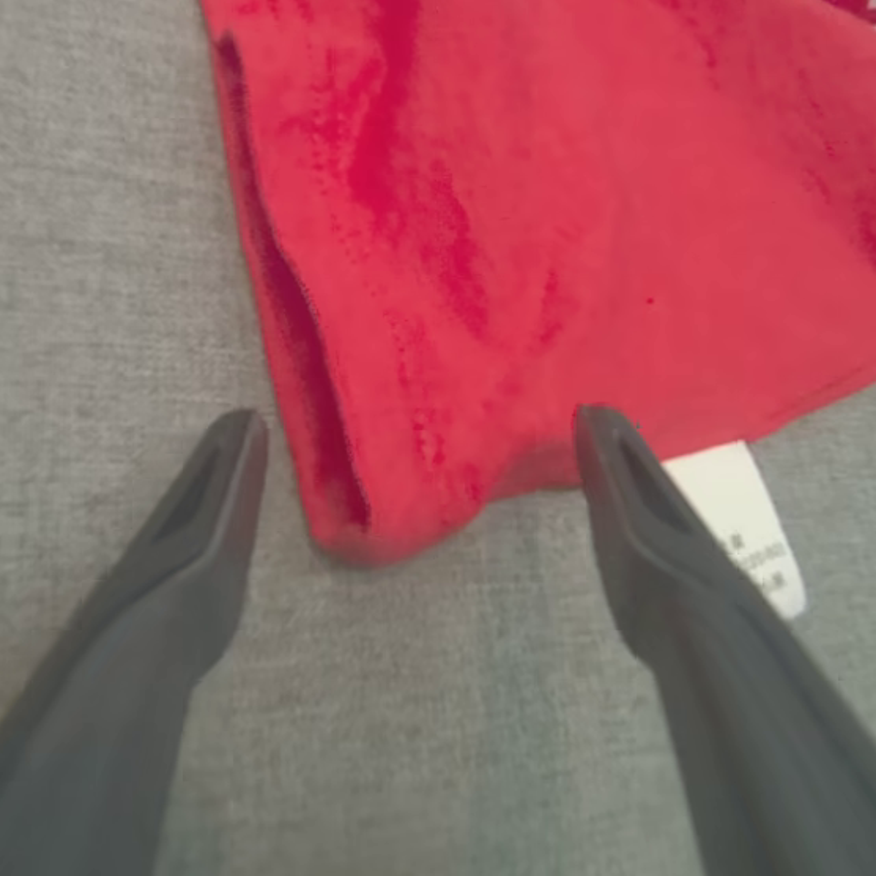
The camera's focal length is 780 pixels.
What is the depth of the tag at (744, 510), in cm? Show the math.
Physical size ≈ 3.3 cm
Opposite edges: (700, 450), (806, 596)
Apparent size = √((806 − 700)² + (596 − 450)²) = 180 px
Depth = focal length × physical size / apparent size = 780 × 3.3 / 180 = 14.3 cm
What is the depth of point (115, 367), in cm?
10.7
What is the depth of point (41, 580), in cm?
9.5
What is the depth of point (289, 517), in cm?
11.0
